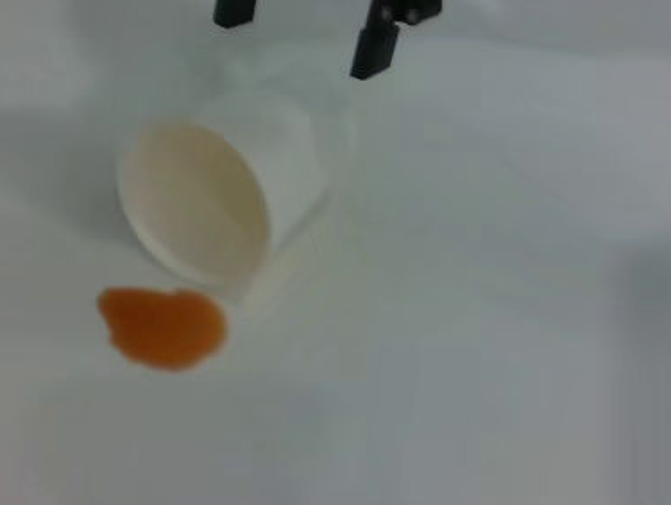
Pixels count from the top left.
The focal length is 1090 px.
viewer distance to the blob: 0.407 m.
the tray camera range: Not in the image.
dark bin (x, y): Not in view.
